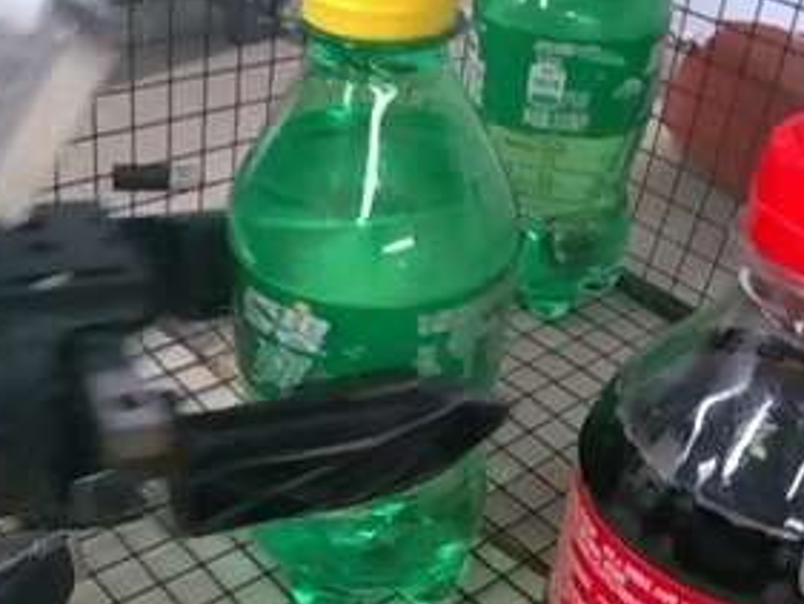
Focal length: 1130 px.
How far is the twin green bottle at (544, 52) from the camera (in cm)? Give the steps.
Physical size ≈ 6.1 cm
Endpoints: (479, 52), (659, 52)
Size in pixels = 659 - 479 = 180 px
Depth = focal length · physical size / size in pixels = 1130 · 6.1 / 180 = 38.3 cm
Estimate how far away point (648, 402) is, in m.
0.185
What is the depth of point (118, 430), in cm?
21.2
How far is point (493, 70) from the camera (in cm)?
39.1
